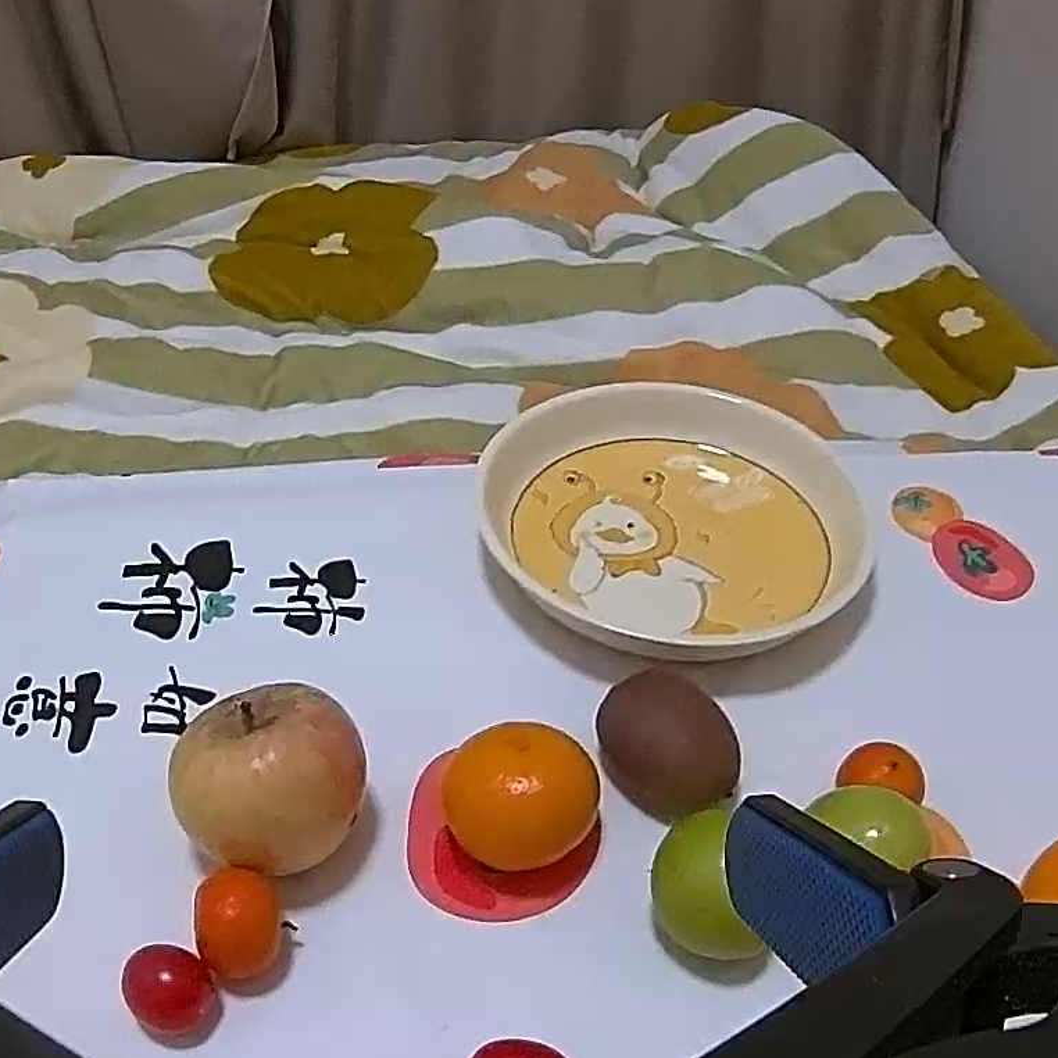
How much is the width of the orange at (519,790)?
5.7 cm or so.
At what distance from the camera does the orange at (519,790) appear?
Its depth is about 36.2 cm.
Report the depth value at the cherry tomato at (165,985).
Roughly 32.6 cm from the viewpoint.
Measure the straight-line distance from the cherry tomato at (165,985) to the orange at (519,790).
Estimated: 14.2 cm.
